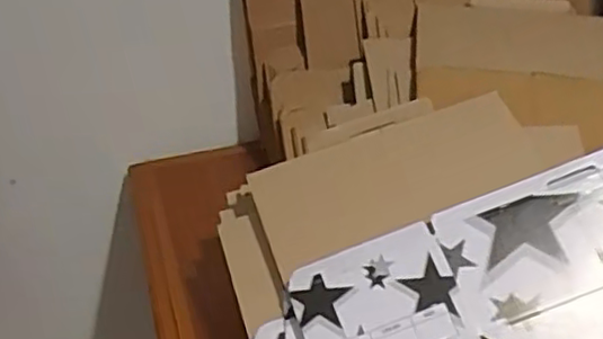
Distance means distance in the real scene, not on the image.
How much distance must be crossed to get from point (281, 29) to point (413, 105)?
0.311 m

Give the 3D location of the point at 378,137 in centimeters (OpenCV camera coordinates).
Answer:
(8.0, -3.3, 75.8)

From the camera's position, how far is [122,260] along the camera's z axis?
48.55 inches

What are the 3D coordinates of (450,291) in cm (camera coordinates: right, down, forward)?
(13.1, 10.7, 63.5)

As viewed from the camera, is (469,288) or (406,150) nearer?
(469,288)

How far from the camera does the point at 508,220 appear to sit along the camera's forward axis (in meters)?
0.654

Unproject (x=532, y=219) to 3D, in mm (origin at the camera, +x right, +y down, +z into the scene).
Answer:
(209, 45, 652)

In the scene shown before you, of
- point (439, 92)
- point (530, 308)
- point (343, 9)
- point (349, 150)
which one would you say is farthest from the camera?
point (343, 9)

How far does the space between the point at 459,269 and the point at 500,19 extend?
1.425ft

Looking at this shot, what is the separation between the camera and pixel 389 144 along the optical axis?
0.763 metres

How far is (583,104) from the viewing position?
33.91 inches

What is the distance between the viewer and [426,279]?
64.3cm

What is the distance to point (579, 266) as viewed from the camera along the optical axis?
0.636 m

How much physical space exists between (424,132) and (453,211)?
11.7 centimetres

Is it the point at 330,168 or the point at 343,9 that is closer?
the point at 330,168

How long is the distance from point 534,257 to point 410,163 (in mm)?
178

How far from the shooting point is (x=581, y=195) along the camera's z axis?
661 mm

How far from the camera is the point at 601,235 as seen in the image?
0.642 m

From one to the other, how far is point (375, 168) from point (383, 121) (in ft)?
0.171

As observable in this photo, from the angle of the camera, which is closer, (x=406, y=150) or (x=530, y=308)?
(x=530, y=308)

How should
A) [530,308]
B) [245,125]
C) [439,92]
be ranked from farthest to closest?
[245,125] > [439,92] > [530,308]

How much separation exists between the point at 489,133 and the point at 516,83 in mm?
141

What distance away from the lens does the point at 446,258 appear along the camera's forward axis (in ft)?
2.126
